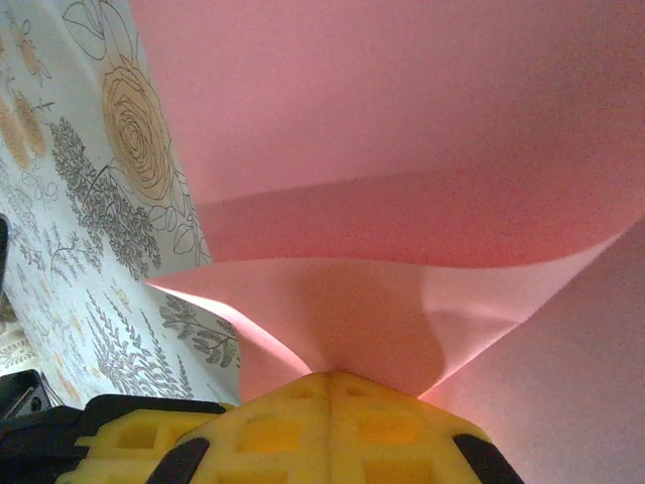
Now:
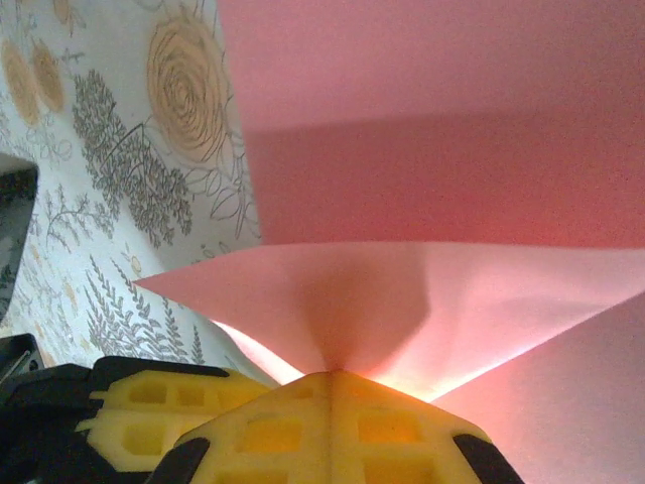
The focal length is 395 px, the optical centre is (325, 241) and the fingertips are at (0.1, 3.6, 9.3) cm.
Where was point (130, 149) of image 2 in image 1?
[102, 189]
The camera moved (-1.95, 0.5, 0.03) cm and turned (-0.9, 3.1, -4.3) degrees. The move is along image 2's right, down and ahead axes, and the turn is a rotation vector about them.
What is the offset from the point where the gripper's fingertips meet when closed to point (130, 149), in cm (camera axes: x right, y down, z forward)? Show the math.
Same point in image 1: (102, 189)
Lens distortion: small
With the camera's turn undone = (102, 189) rotated by (0.9, -3.1, 4.3) degrees = (77, 163)
Disparity in x = 77 - 130 = -53 px
Pixels from centre = 77 - 325 = -248 px
Depth = (focal length · move right - pixels from centre · move ahead) / disparity = (395 · (-1.95) - (-248) · 0.03) / (-53) = (-770.25 - (-7.44)) / (-53) = -762.81 / (-53) = 14.4 cm
Right of the camera = (x - centre x) · depth / focal length = (130 - 325) · 14.4 / 395 = -7.1 cm
Down from the camera = (y - centre y) · depth / focal length = (149 - 241) · 14.4 / 395 = -3.4 cm
Offset = (right, down, depth) - fingertips = (-7.1, -3.4, 14.4) - (0.1, 3.6, 9.3) = (-7.2, -7.0, 5.1) cm
Would closing now pinch that exact spot? no
